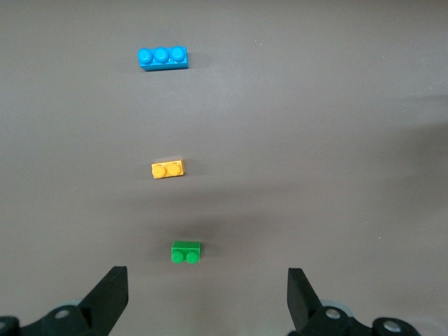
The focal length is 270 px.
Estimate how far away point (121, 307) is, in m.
0.162
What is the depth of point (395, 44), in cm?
59.3
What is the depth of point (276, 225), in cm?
64.2
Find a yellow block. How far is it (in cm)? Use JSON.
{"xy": [171, 168], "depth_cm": 56.2}
